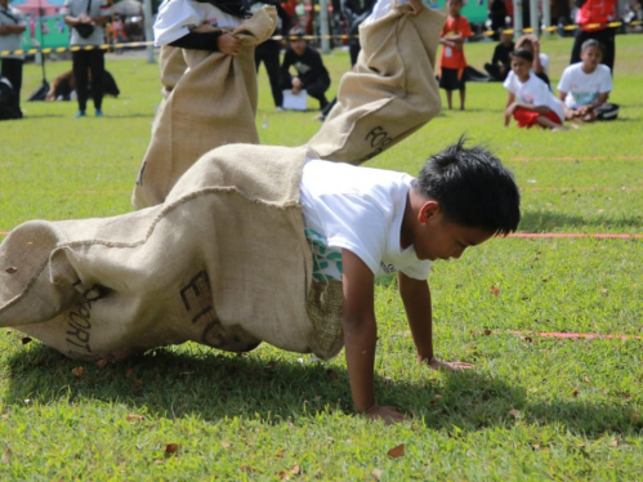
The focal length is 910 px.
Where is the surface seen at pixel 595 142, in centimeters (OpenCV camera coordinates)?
(304, -109, 1023)

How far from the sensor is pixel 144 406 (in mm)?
3326

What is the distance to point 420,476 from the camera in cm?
275

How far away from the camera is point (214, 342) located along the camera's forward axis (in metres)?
3.54

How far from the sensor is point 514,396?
3380 mm

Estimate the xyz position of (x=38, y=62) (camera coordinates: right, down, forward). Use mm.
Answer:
(-8336, -5250, 26487)

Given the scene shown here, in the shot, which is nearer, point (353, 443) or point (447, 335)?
point (353, 443)

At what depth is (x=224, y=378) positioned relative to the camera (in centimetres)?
363

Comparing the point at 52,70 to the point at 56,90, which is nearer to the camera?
the point at 56,90

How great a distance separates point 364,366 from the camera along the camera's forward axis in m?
3.05

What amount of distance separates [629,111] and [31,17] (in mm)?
13829

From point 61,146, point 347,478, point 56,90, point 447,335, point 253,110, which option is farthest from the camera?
point 56,90

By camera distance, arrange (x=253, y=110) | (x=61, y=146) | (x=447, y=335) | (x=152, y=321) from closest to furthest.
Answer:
(x=152, y=321)
(x=447, y=335)
(x=253, y=110)
(x=61, y=146)

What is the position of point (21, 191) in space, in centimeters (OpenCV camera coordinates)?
(-275, -45, 823)

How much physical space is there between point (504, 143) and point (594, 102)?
2.74 metres

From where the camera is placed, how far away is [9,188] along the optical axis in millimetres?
8445

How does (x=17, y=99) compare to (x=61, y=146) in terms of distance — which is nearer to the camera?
(x=61, y=146)

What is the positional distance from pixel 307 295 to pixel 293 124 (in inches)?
412

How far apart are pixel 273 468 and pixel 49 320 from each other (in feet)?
4.29

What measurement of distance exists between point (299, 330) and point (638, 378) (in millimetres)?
1327

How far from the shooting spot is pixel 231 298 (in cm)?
341

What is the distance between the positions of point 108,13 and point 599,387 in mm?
14316

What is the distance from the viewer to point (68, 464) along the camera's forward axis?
2.87 m
